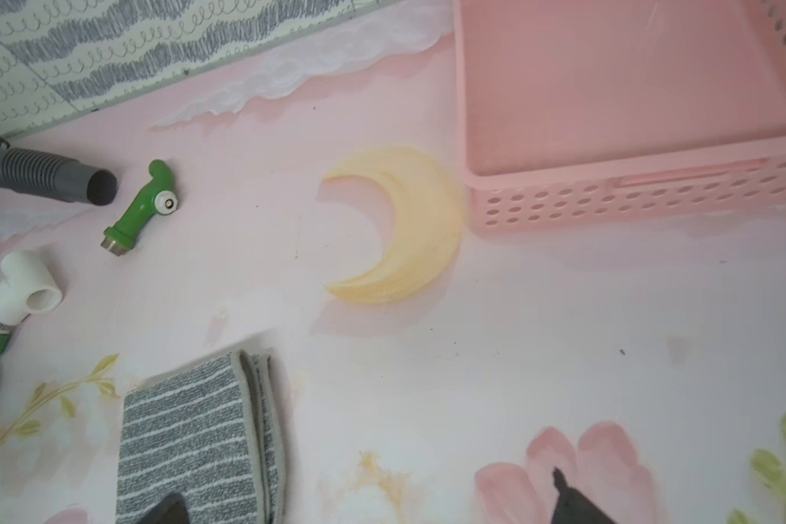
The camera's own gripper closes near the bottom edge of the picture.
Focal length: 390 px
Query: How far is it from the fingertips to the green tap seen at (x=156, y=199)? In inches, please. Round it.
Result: My estimate: 16 inches.
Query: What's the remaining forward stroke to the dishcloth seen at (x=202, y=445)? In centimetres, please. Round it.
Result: About 16 centimetres, forward only.
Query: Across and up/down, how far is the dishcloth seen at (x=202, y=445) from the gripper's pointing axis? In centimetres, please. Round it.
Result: Go 13 centimetres to the left and 15 centimetres down.
